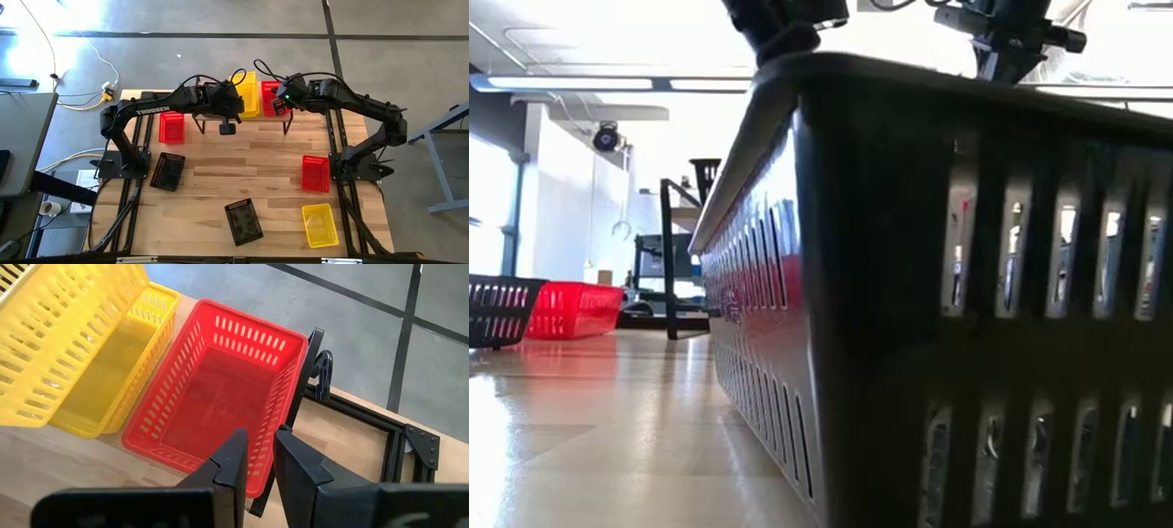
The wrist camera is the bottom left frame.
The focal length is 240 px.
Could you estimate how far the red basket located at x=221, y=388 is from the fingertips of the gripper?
about 15.5 centimeters

